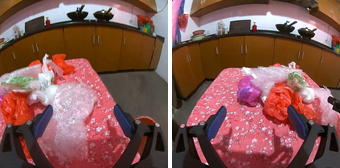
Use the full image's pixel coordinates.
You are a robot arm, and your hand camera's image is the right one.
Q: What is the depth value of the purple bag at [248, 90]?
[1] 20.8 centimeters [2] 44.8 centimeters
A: [1] 20.8 centimeters
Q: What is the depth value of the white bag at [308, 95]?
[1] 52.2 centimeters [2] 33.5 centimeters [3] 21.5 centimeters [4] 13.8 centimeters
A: [3] 21.5 centimeters
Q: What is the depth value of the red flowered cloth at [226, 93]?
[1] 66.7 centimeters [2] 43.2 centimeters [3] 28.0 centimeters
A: [3] 28.0 centimeters
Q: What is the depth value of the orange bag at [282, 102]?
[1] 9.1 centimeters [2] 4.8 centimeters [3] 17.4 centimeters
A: [3] 17.4 centimeters
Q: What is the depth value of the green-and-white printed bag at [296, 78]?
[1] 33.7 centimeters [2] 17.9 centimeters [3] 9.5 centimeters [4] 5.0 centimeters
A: [2] 17.9 centimeters
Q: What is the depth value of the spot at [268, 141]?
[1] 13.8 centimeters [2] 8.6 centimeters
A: [1] 13.8 centimeters
